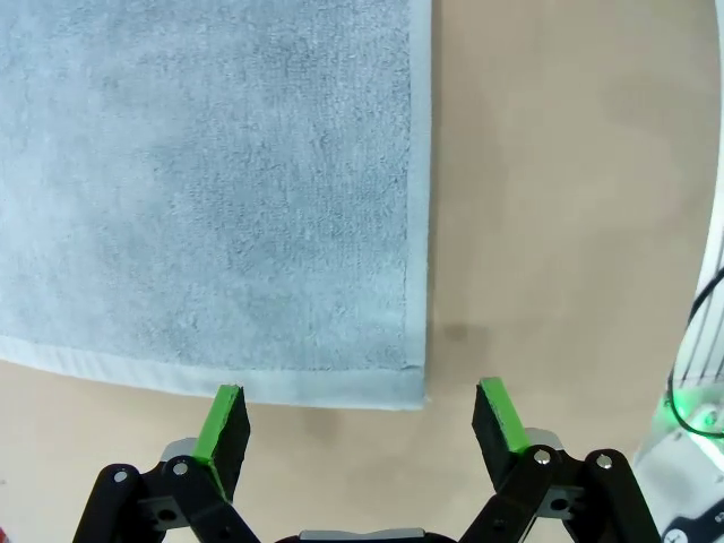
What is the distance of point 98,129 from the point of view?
136 millimetres

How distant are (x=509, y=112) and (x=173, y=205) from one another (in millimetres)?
129

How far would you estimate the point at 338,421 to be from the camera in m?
0.175

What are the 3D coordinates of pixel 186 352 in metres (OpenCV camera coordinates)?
(-0.077, 0.033, 0.167)

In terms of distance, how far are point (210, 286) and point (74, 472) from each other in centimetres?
19.5

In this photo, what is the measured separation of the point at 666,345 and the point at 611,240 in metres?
0.069

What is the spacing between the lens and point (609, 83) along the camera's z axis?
12.3cm

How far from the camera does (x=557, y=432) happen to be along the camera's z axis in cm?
17.5

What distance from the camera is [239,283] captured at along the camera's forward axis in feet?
0.509

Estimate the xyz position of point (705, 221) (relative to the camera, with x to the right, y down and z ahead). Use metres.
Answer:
(0.155, -0.026, 0.137)

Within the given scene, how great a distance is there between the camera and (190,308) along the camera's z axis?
160 millimetres

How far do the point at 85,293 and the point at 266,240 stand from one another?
0.315ft

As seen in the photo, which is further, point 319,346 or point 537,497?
point 319,346

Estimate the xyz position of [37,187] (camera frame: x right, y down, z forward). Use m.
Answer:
(-0.149, -0.042, 0.144)

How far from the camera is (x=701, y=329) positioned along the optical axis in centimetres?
30.2

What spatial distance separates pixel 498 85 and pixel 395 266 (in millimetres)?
76

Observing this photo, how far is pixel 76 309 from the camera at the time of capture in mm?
164

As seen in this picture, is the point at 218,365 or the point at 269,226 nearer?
the point at 269,226

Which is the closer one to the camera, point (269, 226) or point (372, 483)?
point (269, 226)

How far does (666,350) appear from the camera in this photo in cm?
15.8

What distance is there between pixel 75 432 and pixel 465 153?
257 millimetres
